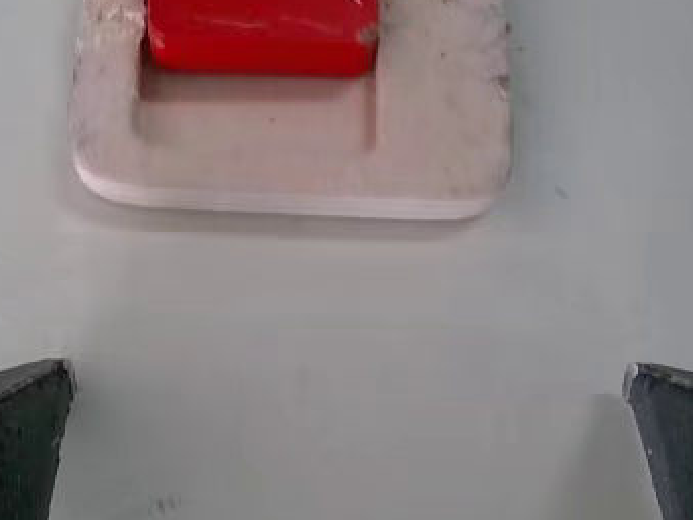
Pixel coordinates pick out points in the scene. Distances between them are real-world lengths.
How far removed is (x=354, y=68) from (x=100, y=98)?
35 millimetres

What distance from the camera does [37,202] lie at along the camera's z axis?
0.11 m

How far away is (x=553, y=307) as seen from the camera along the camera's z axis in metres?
0.12

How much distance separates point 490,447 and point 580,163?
0.04 m

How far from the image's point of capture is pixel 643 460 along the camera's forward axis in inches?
4.32

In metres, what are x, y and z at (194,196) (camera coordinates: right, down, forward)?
(-0.021, -0.008, 0.108)

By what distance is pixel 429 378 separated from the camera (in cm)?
10.8

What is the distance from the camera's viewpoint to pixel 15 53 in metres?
0.12

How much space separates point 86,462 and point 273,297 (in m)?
0.03

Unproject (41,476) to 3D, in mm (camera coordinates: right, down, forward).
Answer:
(-34, 24, 86)

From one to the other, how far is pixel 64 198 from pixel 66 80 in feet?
0.06

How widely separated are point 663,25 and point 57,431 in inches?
4.33

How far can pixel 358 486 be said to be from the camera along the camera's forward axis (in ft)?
0.34

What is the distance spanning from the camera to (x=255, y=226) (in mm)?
112

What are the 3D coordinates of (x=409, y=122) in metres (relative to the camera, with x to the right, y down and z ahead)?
(0.009, -0.019, 0.115)

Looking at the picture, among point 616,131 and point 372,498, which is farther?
point 616,131

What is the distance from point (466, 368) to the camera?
11.0 cm

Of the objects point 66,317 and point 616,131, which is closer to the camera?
point 66,317

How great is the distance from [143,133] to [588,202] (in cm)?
6.5

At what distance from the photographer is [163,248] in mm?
108
